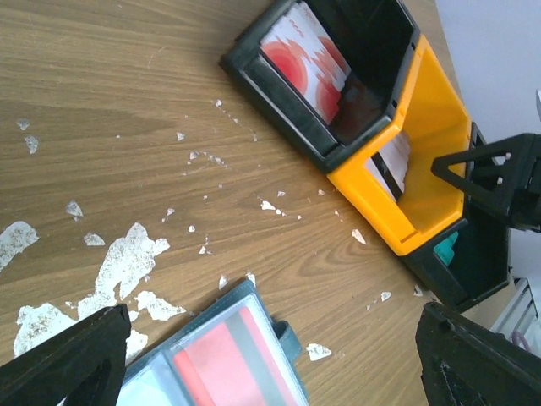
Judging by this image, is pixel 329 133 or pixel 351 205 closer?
pixel 329 133

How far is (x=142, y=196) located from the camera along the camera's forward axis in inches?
7.92

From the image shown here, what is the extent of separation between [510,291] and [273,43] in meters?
0.597

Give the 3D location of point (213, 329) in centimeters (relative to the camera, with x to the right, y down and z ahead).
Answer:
(-3.3, 7.4, 19.8)

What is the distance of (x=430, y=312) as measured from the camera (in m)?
0.088

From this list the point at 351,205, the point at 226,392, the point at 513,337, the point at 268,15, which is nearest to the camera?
the point at 226,392

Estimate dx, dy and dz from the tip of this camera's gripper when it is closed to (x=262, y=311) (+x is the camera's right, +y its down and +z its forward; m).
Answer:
(-0.005, 0.035, 0.124)

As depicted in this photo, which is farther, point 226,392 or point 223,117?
point 223,117

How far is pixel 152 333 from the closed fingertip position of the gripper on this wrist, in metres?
0.124

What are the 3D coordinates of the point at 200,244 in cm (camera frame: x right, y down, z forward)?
(-4.5, 2.5, 22.0)

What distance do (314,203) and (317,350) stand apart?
0.404ft

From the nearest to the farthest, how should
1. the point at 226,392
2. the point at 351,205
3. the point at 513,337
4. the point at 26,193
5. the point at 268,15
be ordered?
1. the point at 26,193
2. the point at 226,392
3. the point at 268,15
4. the point at 351,205
5. the point at 513,337

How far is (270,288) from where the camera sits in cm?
24.9

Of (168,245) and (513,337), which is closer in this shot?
(168,245)

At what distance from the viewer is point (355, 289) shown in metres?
0.312

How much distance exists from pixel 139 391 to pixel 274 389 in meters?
0.085

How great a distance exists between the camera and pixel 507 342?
6.7 centimetres

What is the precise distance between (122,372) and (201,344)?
0.104m

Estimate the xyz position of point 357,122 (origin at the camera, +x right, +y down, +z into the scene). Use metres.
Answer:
(0.073, -0.070, 0.276)

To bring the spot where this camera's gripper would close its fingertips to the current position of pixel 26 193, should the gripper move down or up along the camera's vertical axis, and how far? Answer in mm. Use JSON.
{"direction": "up", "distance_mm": 41}

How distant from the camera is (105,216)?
0.610ft

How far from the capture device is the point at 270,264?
25.4 cm

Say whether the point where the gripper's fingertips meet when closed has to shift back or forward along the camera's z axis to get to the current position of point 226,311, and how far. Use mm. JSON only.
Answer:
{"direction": "forward", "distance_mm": 110}

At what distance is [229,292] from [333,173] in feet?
0.414

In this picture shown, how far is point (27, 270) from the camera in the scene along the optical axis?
0.523 ft

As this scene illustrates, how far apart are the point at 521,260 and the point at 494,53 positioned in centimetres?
39.1

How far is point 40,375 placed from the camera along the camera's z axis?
6.2 cm
